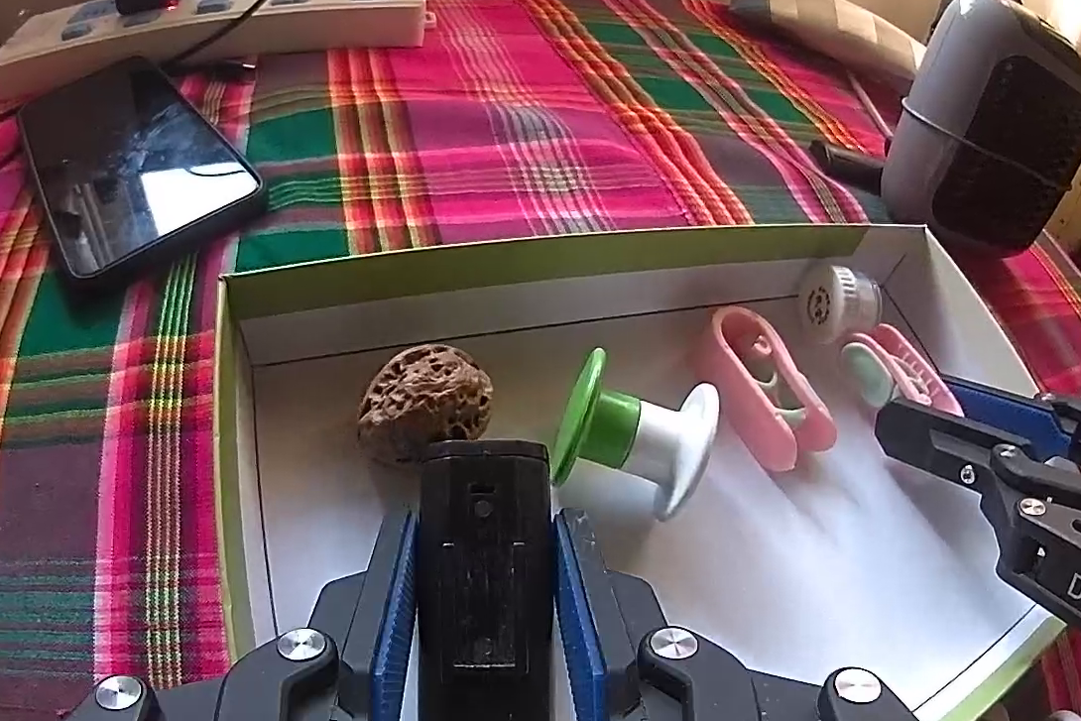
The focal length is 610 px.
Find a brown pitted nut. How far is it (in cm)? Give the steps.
Position in the image: (425, 408)
Edge pixels: (357, 427), (488, 375)
Size in the image = sqrt((488 - 357)^2 + (427 - 375)^2) = 141 px
Actual size ≈ 3.2 cm
Distance from the camera = focal length * actual size / size in the image = 610 * 3.2 / 141 = 13.8 cm
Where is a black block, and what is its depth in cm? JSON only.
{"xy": [485, 591], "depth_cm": 10.1}
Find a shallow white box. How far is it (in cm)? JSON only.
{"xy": [782, 591], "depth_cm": 13.6}
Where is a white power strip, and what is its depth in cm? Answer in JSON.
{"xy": [352, 25], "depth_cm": 26.7}
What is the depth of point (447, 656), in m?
0.10
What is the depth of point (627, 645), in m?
0.08
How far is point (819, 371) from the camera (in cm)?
18.0
